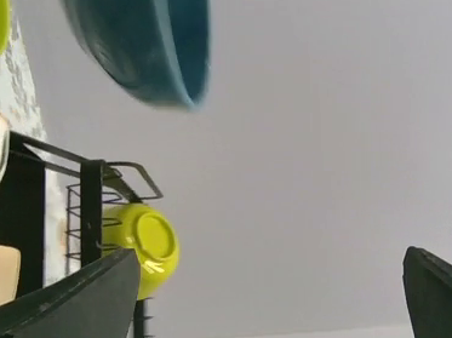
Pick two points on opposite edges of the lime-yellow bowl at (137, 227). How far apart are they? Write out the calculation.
True span ~ 9.7 cm
Edges: (114, 207), (167, 278)
Apparent span = sqrt((167 - 114)**2 + (278 - 207)**2) = 89 px
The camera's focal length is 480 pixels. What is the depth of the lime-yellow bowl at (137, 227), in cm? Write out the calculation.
Distance = focal length * true span / apparent span = 480 * 9.7 / 89 = 52.3 cm
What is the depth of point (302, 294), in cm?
87.0
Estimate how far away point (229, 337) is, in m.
0.896
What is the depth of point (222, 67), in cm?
66.1
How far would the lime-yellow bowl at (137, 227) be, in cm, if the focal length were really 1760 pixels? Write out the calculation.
Distance = focal length * true span / apparent span = 1760 * 9.7 / 89 = 191.8 cm
